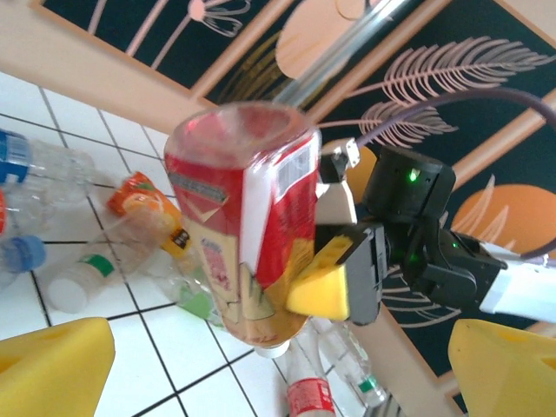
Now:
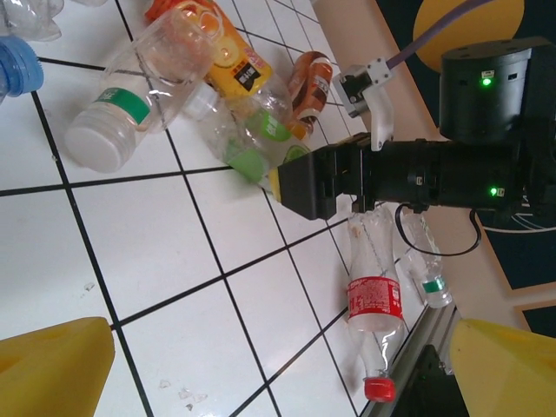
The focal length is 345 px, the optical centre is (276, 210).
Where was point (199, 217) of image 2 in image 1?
[153, 346]
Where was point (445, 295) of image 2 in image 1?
[379, 392]
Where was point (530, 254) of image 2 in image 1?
[440, 342]
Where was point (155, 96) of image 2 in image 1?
[119, 258]
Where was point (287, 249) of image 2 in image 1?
[229, 366]
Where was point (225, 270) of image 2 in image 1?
[177, 388]
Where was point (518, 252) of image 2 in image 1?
[431, 341]
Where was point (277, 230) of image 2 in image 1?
[219, 350]
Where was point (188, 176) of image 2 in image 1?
[143, 314]
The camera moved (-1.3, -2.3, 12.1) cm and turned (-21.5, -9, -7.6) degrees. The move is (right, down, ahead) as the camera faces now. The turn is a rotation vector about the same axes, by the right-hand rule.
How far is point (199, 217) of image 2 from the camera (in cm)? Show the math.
Same point in image 1: (153, 346)
Lens distortion: small
With the camera's turn undone = (153, 346) rotated by (21.5, 9, 7.6) degrees = (210, 196)
Parallax in y = 196 - 217 = -21 px
Pixels from centre = 196 - 210 = -14 px
Depth = (focal length * move down - pixels from centre * move ahead) / parallax = (345 * (-2.3) - (-14) * 12.1) / (-21) = (-793.5 - (-169.4)) / (-21) = -624.1 / (-21) = 29.7 cm
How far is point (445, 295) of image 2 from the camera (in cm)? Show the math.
Same point in image 1: (379, 392)
Lens distortion: small
With the camera's turn undone = (379, 392) rotated by (21.5, 9, 7.6) degrees = (409, 268)
Parallax in x = 409 - 445 = -36 px
Pixels from centre = 409 - 276 = 133 px
Depth = (focal length * move right - pixels from centre * move ahead) / parallax = (345 * (-1.3) - 133 * 12.1) / (-36) = (-448.5 - 1609.3) / (-36) = -2057.8 / (-36) = 57.2 cm
